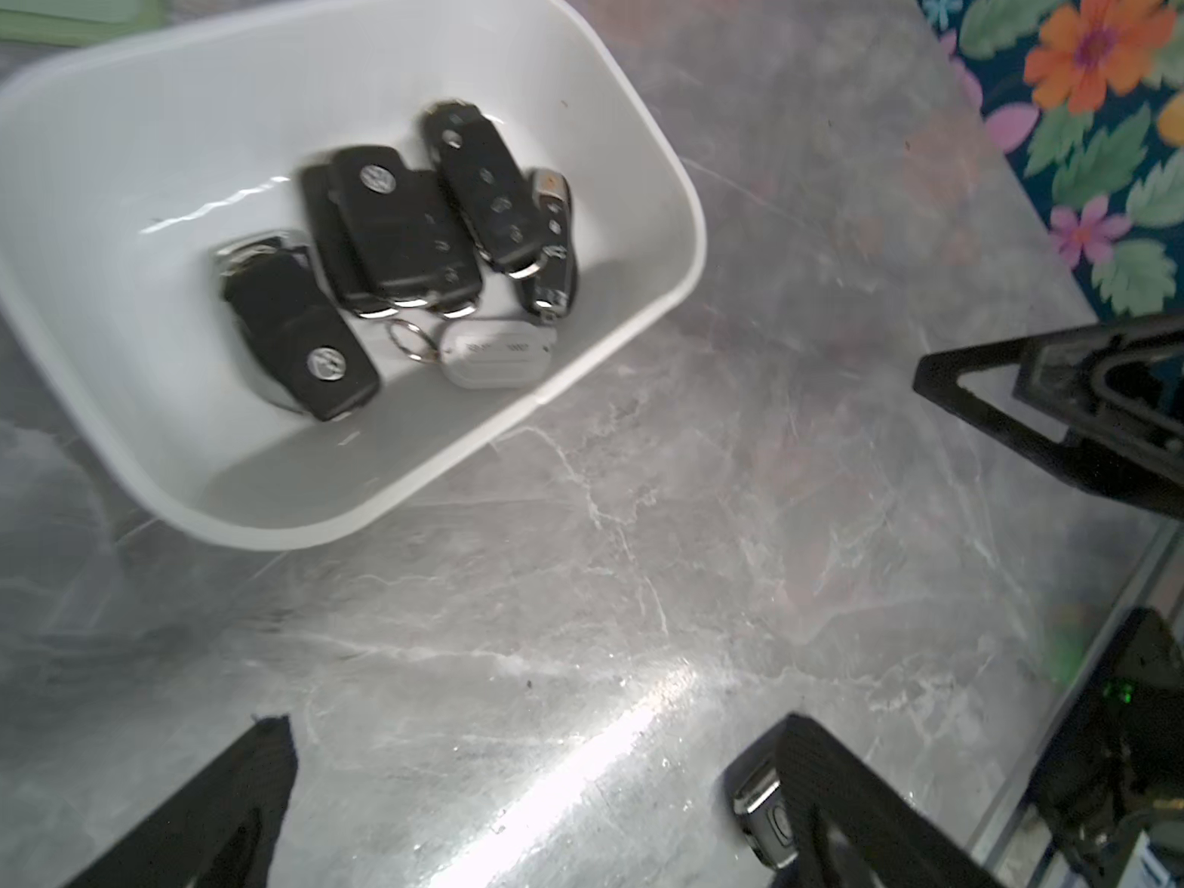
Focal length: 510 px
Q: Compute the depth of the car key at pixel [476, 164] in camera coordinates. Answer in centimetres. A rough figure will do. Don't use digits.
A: Twenty-three centimetres
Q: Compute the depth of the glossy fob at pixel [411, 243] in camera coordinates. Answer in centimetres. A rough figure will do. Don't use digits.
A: Twenty-two centimetres
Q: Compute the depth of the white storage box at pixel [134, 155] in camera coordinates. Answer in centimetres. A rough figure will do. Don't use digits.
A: Eighteen centimetres
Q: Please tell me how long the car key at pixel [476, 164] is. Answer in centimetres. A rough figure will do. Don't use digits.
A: Nine centimetres
